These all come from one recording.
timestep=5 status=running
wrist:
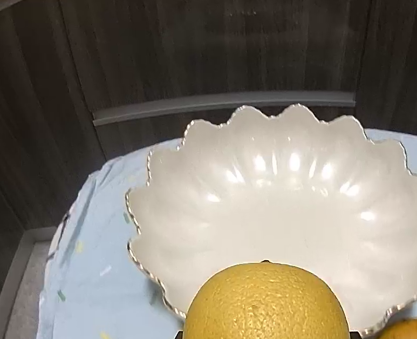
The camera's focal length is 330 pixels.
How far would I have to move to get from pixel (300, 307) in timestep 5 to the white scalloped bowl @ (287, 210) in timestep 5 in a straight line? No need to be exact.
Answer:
27 cm
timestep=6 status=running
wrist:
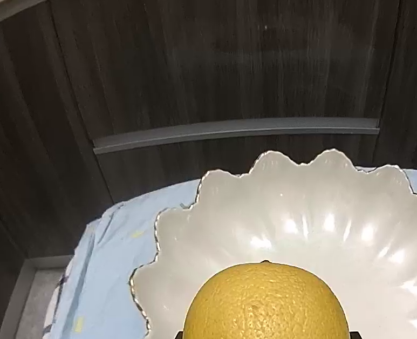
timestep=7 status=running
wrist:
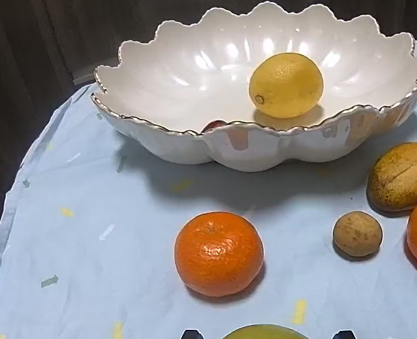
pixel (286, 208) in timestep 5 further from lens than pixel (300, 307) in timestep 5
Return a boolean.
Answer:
true
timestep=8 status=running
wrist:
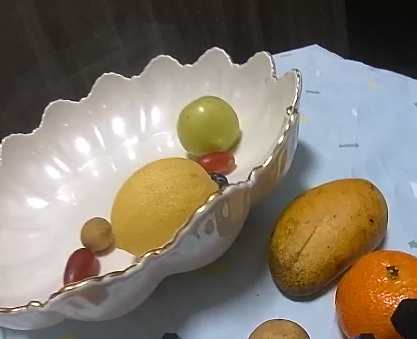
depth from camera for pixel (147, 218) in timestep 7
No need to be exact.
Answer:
22 cm
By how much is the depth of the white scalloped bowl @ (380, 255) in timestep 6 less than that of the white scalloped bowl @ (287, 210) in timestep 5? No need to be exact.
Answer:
7 cm
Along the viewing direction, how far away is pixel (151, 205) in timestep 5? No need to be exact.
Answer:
31 cm
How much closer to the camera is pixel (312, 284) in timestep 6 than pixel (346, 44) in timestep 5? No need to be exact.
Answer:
52 cm
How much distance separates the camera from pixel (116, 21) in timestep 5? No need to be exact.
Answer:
60 cm
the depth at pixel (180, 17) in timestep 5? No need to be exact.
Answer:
59 cm
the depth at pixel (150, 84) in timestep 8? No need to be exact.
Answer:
34 cm
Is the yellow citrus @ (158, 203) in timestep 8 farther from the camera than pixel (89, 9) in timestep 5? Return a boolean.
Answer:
false
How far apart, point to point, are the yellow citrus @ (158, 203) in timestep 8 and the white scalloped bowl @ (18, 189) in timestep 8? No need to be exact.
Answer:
19 cm
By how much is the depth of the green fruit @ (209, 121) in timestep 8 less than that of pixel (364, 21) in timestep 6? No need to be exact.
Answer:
24 cm
